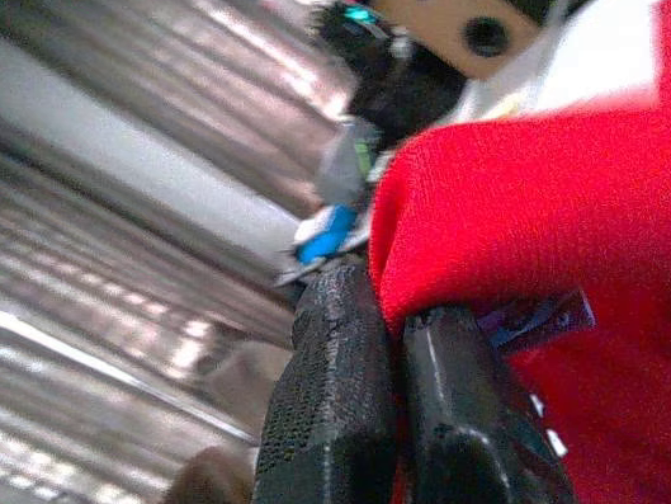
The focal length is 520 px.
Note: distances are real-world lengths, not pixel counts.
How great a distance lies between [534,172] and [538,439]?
0.037m

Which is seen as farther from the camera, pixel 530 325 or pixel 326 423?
pixel 530 325

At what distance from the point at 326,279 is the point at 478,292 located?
0.024 metres

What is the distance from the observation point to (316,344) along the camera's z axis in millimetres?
69

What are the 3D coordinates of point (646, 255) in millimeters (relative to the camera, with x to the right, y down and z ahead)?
(43, 1, 71)

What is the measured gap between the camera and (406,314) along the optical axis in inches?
2.89

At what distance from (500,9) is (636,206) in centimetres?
112.1

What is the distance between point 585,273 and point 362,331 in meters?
0.033

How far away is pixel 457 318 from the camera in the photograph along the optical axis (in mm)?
69

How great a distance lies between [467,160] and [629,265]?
0.028 meters

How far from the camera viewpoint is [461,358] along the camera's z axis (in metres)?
0.063

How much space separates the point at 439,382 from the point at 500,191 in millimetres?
29

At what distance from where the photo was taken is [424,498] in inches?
2.33

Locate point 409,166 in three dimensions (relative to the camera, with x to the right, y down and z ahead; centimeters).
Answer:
(1.2, -1.4, 8.6)

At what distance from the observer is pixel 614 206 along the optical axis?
0.228ft

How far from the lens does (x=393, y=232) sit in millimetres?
87

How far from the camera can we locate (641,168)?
0.231 ft

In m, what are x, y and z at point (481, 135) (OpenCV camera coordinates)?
(0.023, -0.019, 0.081)

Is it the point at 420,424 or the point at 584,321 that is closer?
the point at 420,424

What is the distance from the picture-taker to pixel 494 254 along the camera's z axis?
71 mm
